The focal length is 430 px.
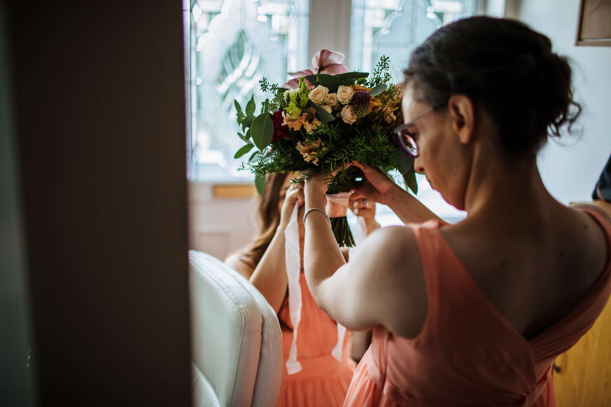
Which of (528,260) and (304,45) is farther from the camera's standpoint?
(304,45)

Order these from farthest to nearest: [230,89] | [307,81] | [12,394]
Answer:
[230,89] → [307,81] → [12,394]

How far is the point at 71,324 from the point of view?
0.33 metres

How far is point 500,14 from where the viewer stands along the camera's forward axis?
286 cm

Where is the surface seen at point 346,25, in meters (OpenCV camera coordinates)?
(0.25, -1.11, 2.66)

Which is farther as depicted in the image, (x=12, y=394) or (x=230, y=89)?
(x=230, y=89)

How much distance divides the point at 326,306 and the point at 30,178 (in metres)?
0.54

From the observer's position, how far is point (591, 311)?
0.70m

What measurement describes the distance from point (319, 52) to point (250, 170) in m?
0.35

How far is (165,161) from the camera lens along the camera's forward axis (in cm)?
32

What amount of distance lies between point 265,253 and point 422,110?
1049 millimetres

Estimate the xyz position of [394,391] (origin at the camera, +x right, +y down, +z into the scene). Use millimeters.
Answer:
(155, 326, 738)

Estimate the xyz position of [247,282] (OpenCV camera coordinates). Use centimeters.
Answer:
(-18, 25, 133)

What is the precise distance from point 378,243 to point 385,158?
486mm

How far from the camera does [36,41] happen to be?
29cm

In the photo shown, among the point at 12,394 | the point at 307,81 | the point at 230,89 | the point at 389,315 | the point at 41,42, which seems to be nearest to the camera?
the point at 41,42

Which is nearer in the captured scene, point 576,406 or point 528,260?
point 528,260

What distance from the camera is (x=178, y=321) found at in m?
0.35

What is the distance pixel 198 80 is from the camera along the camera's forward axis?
8.27 ft

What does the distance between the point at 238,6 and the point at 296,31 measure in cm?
38

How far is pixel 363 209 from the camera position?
136 cm

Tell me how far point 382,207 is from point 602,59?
59.6 inches

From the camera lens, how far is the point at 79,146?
306 millimetres
